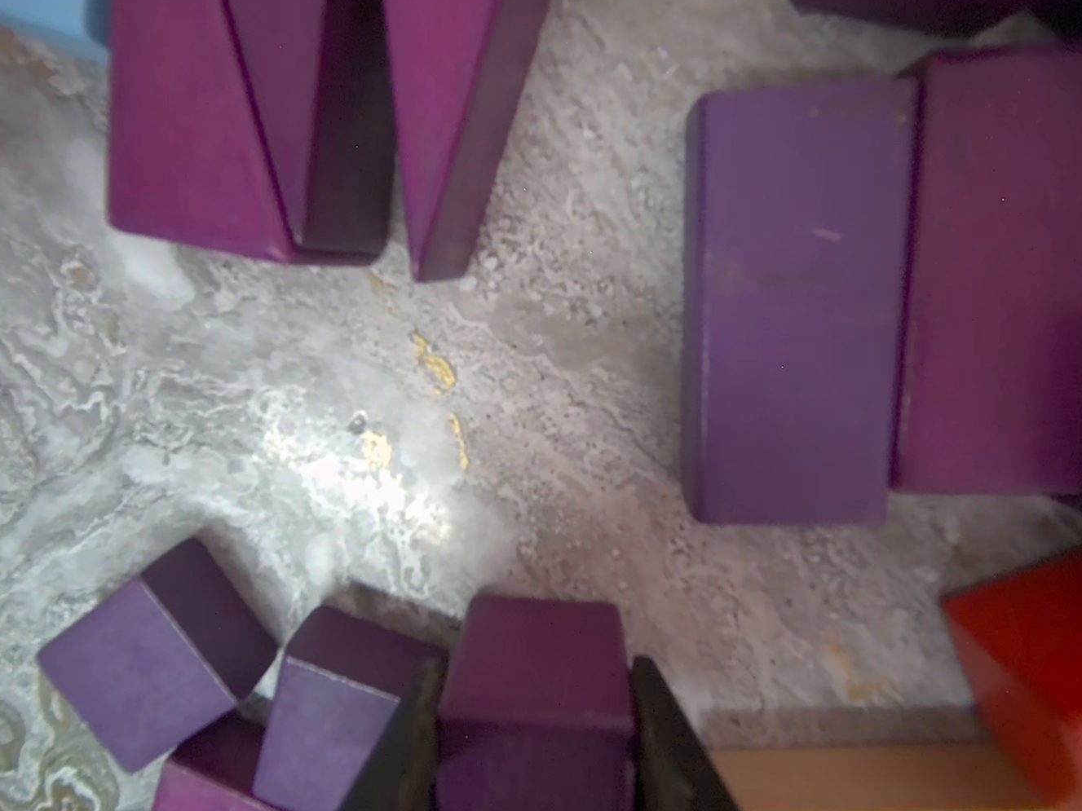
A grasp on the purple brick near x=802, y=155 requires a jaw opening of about 3cm.
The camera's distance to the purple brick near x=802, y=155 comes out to 8cm.
